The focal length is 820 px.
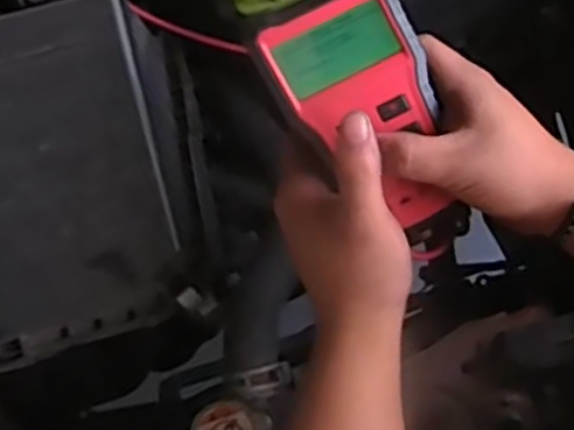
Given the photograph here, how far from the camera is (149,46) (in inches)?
22.47

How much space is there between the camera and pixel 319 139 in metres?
0.446

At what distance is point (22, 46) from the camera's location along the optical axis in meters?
0.533

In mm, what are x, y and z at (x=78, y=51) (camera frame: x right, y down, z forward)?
(-120, -101, 529)

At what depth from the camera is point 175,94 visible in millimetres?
591

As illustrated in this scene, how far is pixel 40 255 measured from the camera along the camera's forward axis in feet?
1.791

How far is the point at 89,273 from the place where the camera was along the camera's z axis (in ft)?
1.795

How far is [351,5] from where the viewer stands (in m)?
0.423

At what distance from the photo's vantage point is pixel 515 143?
42.4 cm

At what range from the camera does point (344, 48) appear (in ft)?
1.422
